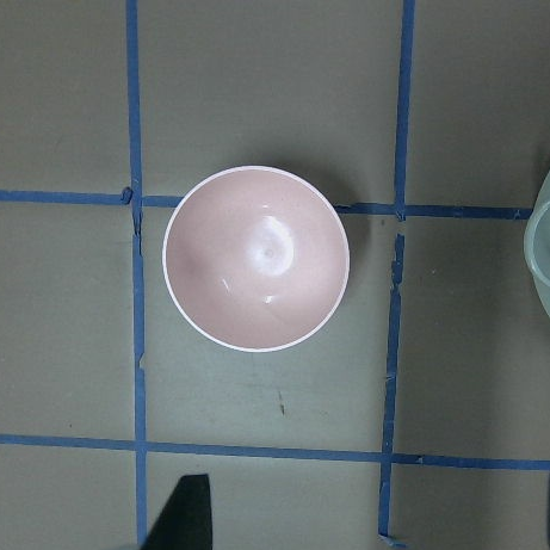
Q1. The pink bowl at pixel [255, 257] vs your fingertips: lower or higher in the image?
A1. higher

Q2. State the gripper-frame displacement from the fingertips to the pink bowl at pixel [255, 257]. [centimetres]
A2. 8.2 to the left / 4.9 up / 34.6 forward

